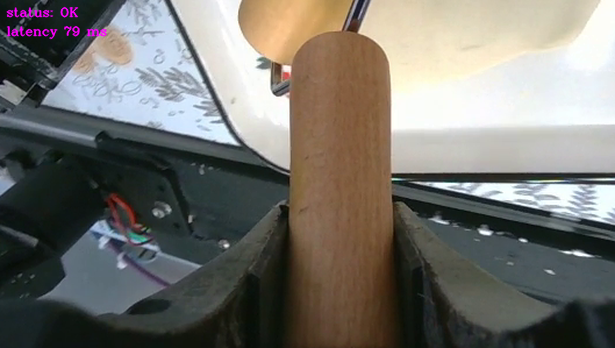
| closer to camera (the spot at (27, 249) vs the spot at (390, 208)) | the spot at (390, 208) |
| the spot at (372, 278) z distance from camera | 11 centimetres |
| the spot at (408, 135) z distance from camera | 26 centimetres |
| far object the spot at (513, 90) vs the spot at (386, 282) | the spot at (513, 90) |
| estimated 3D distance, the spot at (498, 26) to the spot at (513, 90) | 3 centimetres |
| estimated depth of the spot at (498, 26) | 20 centimetres |
